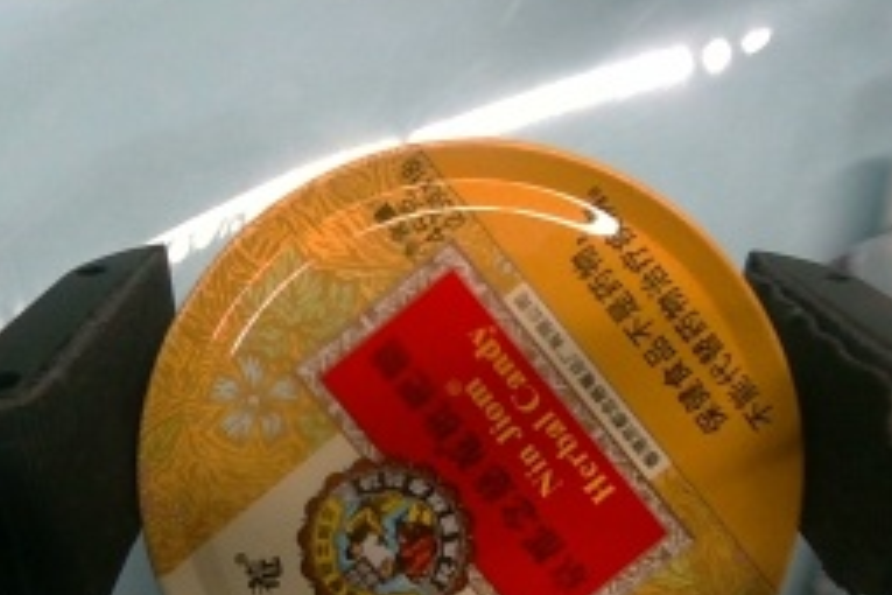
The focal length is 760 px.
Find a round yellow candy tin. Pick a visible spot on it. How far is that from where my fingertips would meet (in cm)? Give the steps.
Where the fingertips would meet: pixel (435, 334), depth ≈ 10.8 cm
Round yellow candy tin: pixel (470, 449), depth ≈ 7.2 cm
Forward = object depth − fingertip depth = 7.2 − 10.8 = -3.6 cm
Right of the fingertips ≈ 0.2 cm
Down from the fingertips ≈ 1.2 cm
Total distance = √(forward² + right² + down²) = √((-3.6)² + 0.2² + 1.2²) = 3.8 cm
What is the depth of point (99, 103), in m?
0.11
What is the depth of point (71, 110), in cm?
11.3
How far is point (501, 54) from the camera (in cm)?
11.6
